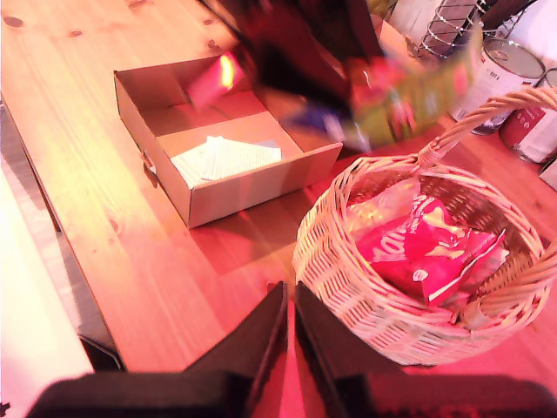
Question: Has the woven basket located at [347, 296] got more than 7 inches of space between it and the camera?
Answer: Yes.

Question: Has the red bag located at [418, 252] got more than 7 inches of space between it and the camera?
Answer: Yes.

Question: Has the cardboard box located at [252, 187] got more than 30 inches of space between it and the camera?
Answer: No.

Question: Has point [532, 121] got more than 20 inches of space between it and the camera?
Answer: Yes.

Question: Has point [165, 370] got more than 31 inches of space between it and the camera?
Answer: No.

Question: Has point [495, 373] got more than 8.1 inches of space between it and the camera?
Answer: Yes.

